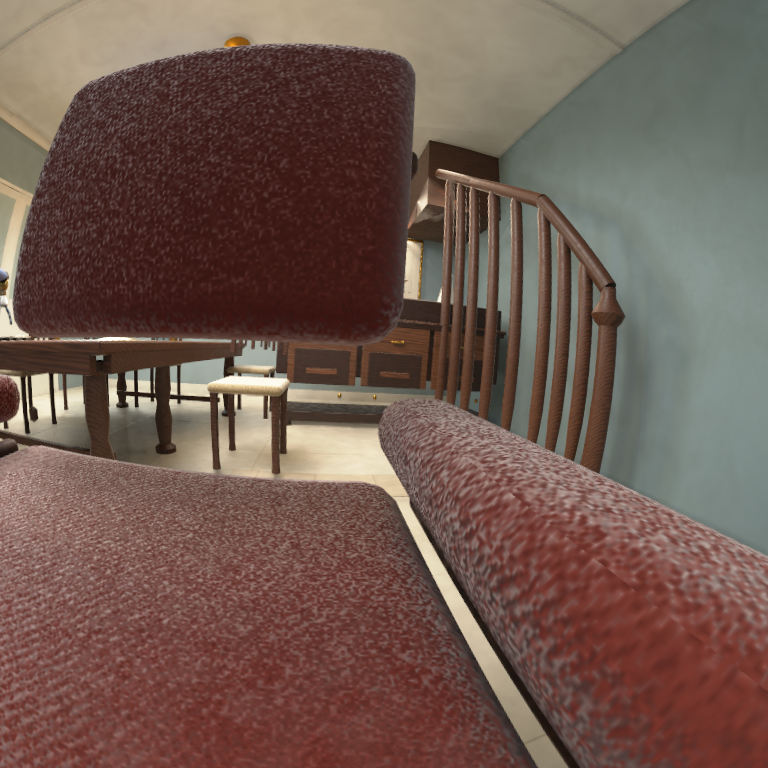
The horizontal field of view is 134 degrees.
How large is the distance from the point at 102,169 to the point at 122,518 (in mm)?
522

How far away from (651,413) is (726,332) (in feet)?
2.47

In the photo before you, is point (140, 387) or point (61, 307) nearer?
point (61, 307)

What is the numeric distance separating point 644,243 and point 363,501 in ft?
8.15

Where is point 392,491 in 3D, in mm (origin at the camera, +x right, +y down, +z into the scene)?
(48, 610, 1797)

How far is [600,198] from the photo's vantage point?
1987mm

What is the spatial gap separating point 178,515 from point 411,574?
0.27 metres

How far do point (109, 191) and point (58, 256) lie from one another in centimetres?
13.4

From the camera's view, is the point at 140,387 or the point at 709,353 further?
the point at 140,387

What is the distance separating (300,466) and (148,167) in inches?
77.49

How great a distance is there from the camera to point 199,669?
129 millimetres

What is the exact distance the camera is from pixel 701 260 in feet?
3.93

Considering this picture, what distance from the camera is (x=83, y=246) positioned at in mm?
319

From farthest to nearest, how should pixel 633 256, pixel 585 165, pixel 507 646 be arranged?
1. pixel 585 165
2. pixel 633 256
3. pixel 507 646

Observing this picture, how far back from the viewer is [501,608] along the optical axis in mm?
114

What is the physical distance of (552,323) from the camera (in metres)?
2.78

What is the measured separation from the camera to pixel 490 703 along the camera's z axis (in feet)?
0.44

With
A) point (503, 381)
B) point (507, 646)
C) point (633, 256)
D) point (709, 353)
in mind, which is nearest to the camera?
point (507, 646)

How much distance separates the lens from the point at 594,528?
0.11 meters

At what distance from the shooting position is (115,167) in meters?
0.31

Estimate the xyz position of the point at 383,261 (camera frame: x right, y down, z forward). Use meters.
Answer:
(-0.001, -0.161, 0.413)

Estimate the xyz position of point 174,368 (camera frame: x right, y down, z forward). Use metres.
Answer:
(-3.236, -0.239, 4.362)

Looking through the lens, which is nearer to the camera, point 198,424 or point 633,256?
point 633,256
